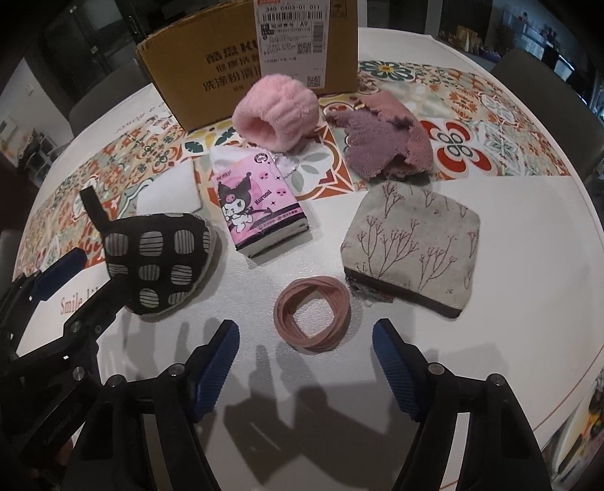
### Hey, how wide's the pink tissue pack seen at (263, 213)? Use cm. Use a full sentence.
For the pink tissue pack seen at (263, 213), the width is 4.9 cm.

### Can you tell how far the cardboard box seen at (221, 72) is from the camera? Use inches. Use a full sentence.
Relative to the camera, the cardboard box seen at (221, 72) sits at a depth of 7.0 in.

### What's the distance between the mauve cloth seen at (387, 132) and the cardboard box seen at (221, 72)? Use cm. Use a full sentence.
The distance of the mauve cloth seen at (387, 132) from the cardboard box seen at (221, 72) is about 18.5 cm.

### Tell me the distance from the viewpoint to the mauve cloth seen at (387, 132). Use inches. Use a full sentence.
Relative to the camera, the mauve cloth seen at (387, 132) sits at a depth of 6.9 in.

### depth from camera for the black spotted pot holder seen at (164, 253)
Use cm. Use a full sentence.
The black spotted pot holder seen at (164, 253) is at a depth of 13.4 cm.

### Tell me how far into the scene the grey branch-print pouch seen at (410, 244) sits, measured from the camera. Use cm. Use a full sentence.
The distance from the camera to the grey branch-print pouch seen at (410, 244) is 14.9 cm.

